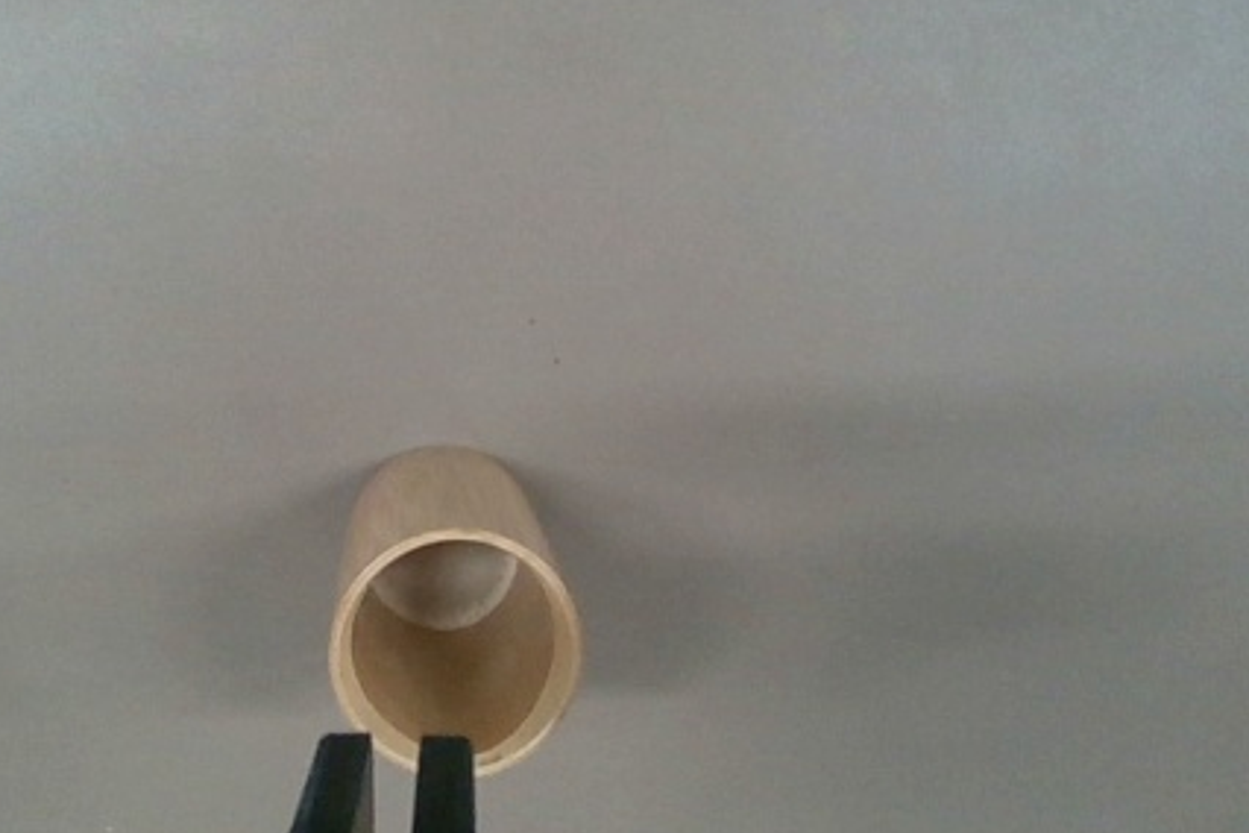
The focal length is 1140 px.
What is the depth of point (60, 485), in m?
0.47
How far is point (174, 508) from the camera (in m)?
0.48
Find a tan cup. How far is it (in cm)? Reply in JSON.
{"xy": [452, 623], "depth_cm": 47.2}
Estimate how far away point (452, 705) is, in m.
0.41
